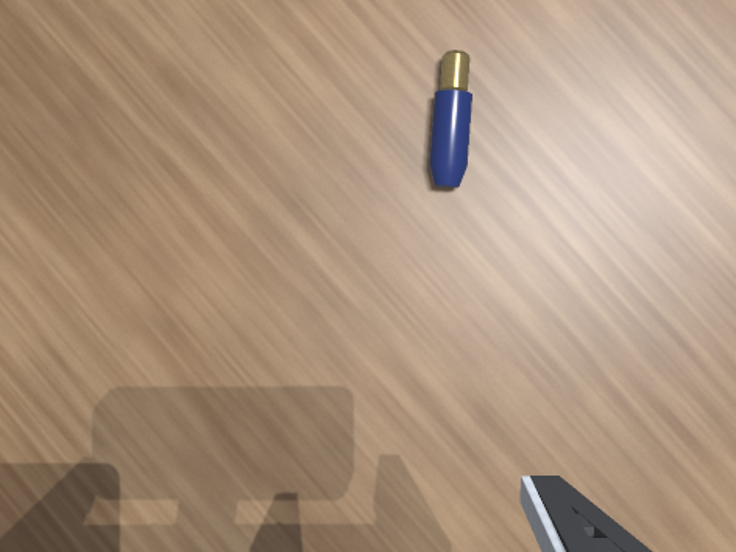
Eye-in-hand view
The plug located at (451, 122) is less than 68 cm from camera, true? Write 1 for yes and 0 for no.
1
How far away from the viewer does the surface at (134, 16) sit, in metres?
Roughly 0.318 m.
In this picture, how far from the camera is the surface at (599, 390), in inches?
The depth is 12.1 in.
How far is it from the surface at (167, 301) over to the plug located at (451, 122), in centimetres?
About 11.6 cm.
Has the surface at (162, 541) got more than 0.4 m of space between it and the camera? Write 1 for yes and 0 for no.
0
